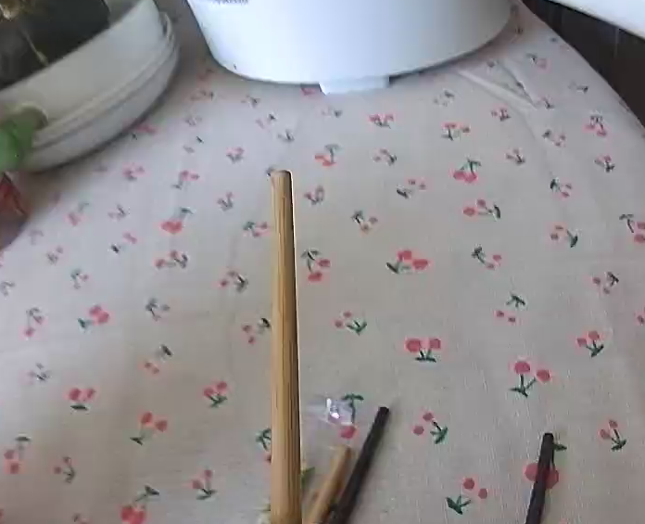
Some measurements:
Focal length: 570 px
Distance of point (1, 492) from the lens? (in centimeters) The distance between the camera and point (1, 492) comes out to 21 cm.
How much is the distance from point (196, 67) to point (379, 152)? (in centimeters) Going straight from point (196, 67) to point (379, 152) covers 19 cm.
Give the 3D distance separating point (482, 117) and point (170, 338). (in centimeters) The 3D distance between point (482, 117) and point (170, 338) comes to 20 cm.
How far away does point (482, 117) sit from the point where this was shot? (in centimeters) The distance between the lens and point (482, 117) is 31 cm.
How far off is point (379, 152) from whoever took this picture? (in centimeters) The z-distance from the camera to point (379, 152) is 30 cm.
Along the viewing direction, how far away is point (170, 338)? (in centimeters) Point (170, 338) sits 24 cm from the camera.
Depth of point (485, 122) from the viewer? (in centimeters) Point (485, 122) sits 30 cm from the camera.
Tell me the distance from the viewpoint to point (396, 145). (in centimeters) The estimated depth of point (396, 145) from the camera is 30 cm.
